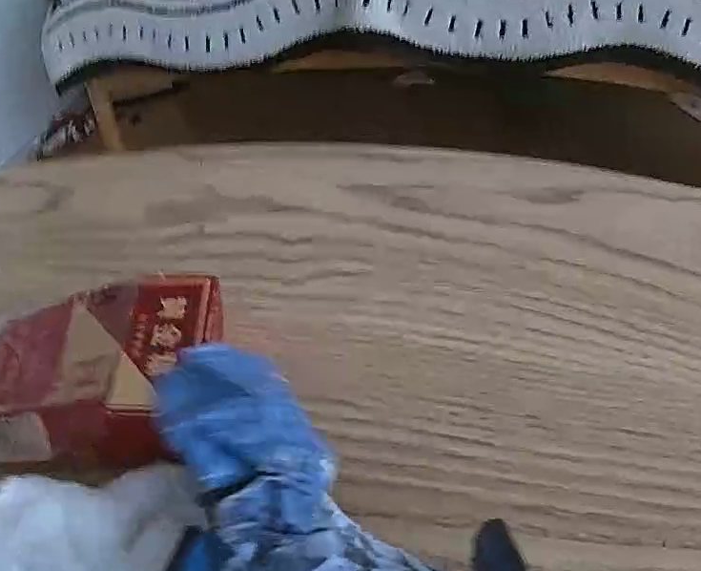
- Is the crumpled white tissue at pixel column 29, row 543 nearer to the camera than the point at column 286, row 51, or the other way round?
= crumpled white tissue at pixel column 29, row 543
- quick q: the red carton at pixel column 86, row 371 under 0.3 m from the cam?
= yes
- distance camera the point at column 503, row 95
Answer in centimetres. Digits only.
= 126.9
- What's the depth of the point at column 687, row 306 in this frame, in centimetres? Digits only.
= 17.8
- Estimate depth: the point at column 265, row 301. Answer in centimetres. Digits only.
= 20.7
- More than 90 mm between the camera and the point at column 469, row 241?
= yes
